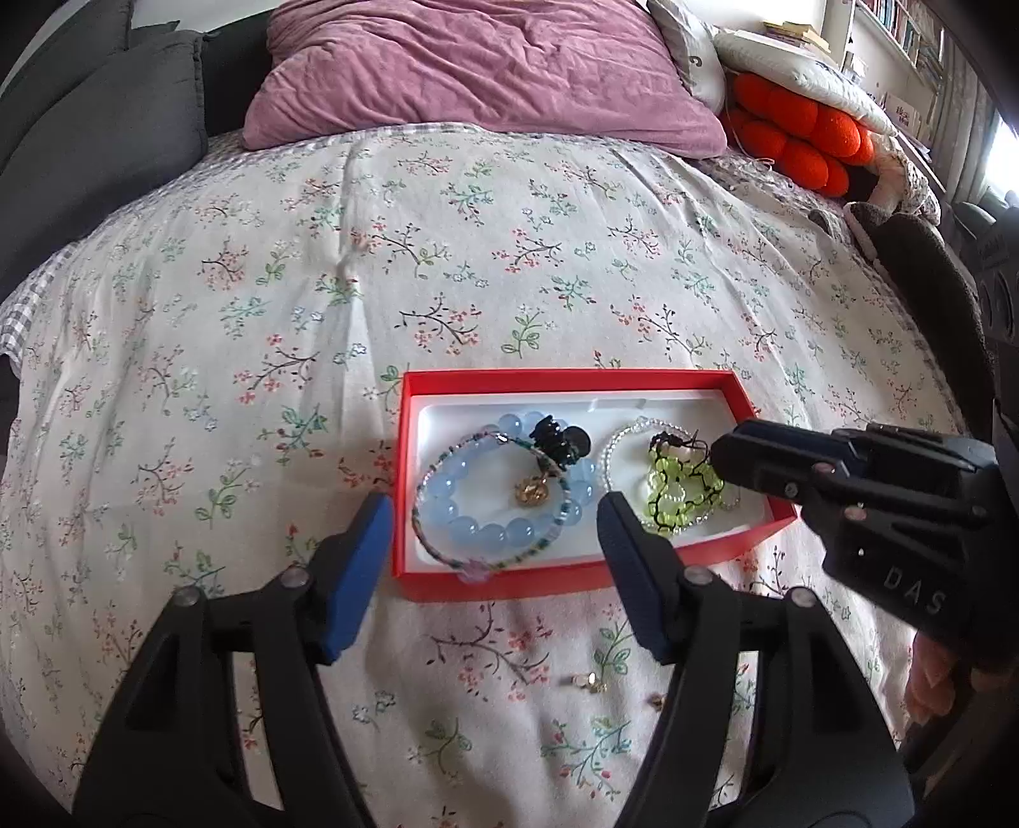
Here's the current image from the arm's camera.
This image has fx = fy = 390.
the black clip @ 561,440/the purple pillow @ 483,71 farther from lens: purple pillow
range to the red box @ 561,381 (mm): 184
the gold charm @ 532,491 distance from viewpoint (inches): 6.3
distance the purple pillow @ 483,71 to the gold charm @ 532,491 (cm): 58.2
